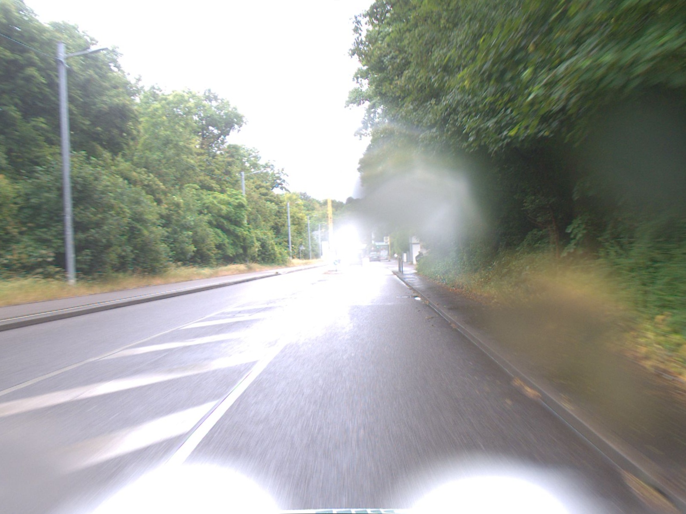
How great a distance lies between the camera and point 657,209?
12.9 metres

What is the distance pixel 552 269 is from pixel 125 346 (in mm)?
10950

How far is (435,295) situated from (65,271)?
47.0ft

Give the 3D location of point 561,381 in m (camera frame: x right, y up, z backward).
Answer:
(2.46, -1.33, -7.82)

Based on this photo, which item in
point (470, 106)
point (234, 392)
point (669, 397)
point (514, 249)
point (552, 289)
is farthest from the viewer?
point (514, 249)

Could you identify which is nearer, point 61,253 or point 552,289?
point 552,289

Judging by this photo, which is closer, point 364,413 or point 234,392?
point 364,413

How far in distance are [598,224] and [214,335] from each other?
10.2 meters

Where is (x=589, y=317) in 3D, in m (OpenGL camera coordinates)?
(4.13, -0.97, -11.67)

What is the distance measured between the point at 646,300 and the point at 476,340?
9.49 feet

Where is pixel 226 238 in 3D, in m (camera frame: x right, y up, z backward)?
(-9.38, 1.43, -55.37)

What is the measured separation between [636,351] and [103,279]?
80.4ft

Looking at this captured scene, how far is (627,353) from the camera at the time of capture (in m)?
9.12

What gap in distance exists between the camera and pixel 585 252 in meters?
18.5

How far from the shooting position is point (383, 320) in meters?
16.4

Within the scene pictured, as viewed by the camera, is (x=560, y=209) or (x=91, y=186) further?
(x=91, y=186)

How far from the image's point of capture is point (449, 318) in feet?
53.9

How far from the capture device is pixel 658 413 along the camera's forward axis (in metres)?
6.20

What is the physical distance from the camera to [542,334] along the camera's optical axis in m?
12.0

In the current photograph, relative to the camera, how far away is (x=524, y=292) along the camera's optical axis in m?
17.2

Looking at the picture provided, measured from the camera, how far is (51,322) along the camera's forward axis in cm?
1567

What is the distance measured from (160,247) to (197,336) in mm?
22441

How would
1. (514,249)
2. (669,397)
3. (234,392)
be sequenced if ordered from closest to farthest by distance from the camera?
(669,397)
(234,392)
(514,249)
